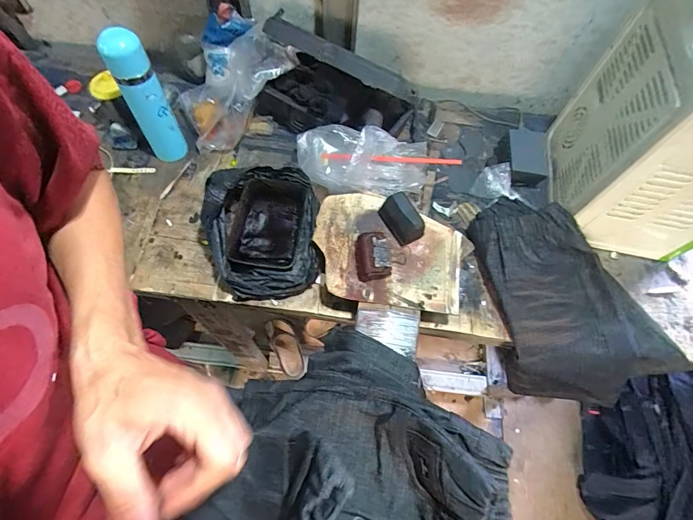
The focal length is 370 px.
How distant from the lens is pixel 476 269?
680 millimetres

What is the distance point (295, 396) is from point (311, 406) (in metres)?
0.035

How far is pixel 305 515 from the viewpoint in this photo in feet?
0.870

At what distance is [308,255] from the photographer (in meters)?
0.622

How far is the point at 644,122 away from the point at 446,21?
421 mm

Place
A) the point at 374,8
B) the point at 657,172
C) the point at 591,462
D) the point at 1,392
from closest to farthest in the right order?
the point at 1,392, the point at 657,172, the point at 374,8, the point at 591,462

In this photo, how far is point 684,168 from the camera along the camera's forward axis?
52.1 centimetres

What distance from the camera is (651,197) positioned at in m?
0.580

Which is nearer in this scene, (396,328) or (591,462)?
(396,328)

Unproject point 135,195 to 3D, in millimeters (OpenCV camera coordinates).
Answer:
(-393, -120, 675)

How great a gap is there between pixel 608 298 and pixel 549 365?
0.155 meters

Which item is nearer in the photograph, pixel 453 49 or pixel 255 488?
pixel 255 488

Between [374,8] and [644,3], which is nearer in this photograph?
[644,3]

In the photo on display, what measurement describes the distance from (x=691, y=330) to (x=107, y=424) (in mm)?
876

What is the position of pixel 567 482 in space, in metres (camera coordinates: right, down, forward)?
(0.777, 0.782, 1.299)

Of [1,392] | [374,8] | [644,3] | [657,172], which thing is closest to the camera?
[1,392]

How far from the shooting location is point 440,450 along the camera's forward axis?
0.389m

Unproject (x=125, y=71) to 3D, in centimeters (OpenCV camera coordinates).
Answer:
(-34.2, -29.2, 56.1)

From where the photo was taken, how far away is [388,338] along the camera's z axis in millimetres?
557

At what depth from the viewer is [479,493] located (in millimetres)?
350

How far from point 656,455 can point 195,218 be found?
1.504 meters

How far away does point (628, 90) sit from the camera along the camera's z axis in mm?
574

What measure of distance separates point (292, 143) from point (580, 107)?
0.561 m
